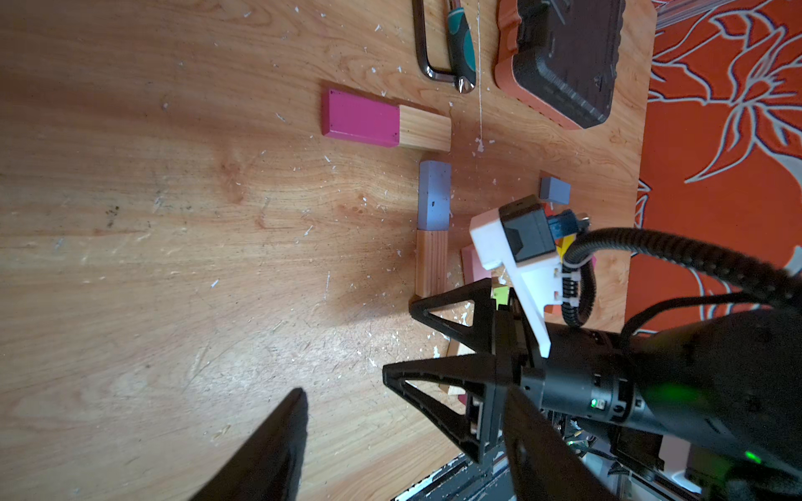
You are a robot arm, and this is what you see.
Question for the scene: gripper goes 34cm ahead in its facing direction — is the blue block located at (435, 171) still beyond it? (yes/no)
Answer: No.
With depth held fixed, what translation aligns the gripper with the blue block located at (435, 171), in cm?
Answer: 2.8 right, then 2.6 up
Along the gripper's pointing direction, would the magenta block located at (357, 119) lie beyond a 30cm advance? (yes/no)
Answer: No.
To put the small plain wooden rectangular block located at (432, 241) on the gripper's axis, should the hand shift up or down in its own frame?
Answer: down
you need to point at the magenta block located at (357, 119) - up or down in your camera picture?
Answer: up
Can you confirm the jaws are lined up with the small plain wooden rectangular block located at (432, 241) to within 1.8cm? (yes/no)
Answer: No.
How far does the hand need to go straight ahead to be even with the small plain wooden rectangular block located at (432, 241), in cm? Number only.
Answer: 17.5
